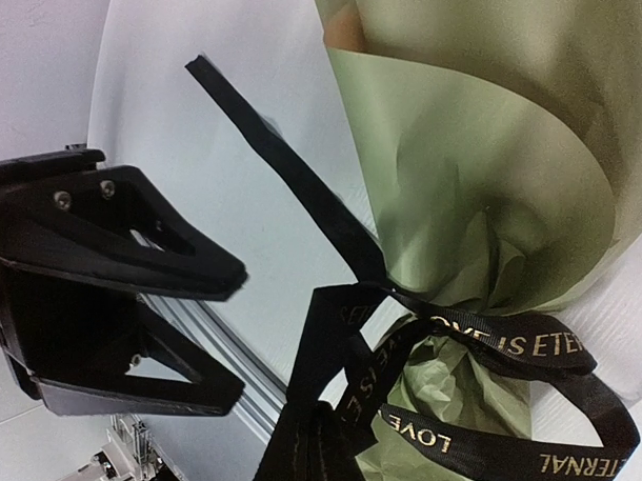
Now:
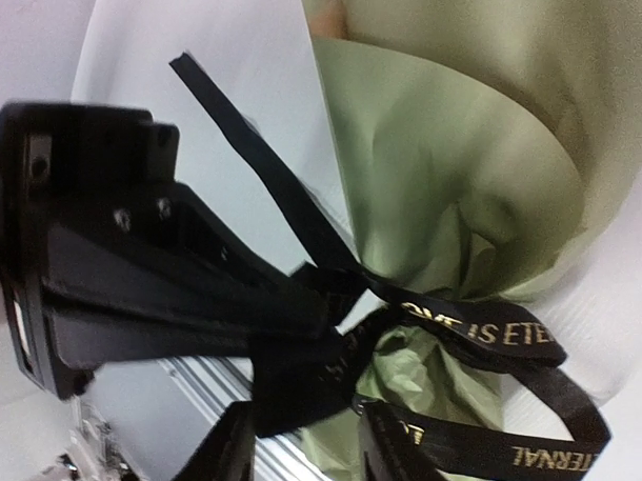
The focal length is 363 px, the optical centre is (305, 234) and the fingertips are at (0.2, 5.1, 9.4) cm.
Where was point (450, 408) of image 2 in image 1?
[479, 416]
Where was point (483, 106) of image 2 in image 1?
[508, 112]
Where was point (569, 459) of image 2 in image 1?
[596, 465]
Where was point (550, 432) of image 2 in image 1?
[580, 435]
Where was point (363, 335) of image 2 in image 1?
[394, 349]
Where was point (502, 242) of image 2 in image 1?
[531, 251]
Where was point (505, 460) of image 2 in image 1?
[532, 468]
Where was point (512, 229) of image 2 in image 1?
[540, 238]
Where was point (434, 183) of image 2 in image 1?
[460, 192]
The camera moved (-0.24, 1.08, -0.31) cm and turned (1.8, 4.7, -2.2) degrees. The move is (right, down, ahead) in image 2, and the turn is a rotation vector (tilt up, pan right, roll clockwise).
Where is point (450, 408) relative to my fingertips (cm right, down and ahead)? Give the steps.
Match in image 1: (479, 416)
Lens distortion: too large to triangulate
Depth ≈ 14.7 cm
Right of the camera ≈ 6.8 cm
Down from the camera ≈ 8.1 cm
From the fingertips = (right, down, depth) − fingertips = (6.8, 8.1, 14.7) − (0.2, 5.1, 9.4) = (6.6, 3.0, 5.3) cm
Would the fingertips close on that exact spot? no
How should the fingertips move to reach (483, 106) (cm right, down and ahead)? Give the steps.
Match in image 1: (508, 112)
Lens distortion: significant, but it mostly cancels in the depth
Corrected for the turn = (508, 112) rotated by (-1.8, -4.7, 2.2) degrees = (473, 136)
Shift in y = 136 − 106 = 30 px
Pixels from centre = 136 − 234 = -98 px
Depth = (focal length × move down − pixels from centre × move ahead) / shift = (363 × 1.08 − (-98) × (-0.31)) / 30 = (392.04 − 30.38) / 30 = 361.66 / 30 = 12.1 cm
Right of the camera ≈ 6.8 cm
Down from the camera ≈ -4.8 cm
From the fingertips = (right, down, depth) − fingertips = (6.8, -4.8, 12.1) − (0.2, 5.1, 9.4) = (6.6, -9.9, 2.7) cm
Would the fingertips close on that exact spot? no
